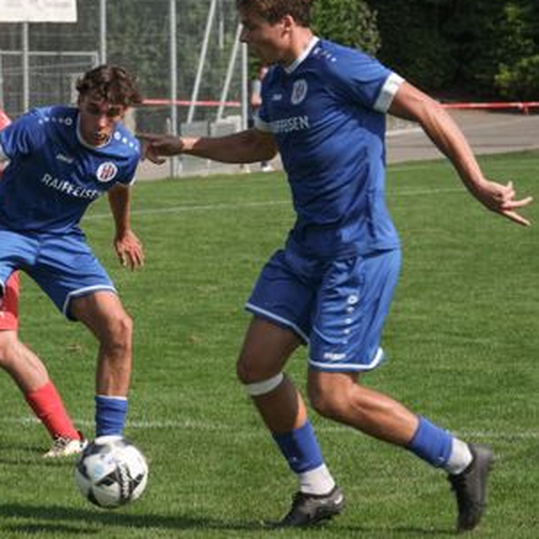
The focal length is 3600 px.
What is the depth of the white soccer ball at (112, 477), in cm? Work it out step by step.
Edge pixels: (75, 472), (149, 472)
Real size ~ 27.9 cm
Apparent size = 149 - 75 = 74 px
Distance = focal length * real size / apparent size = 3600 * 27.9 / 74 = 1357.3 cm
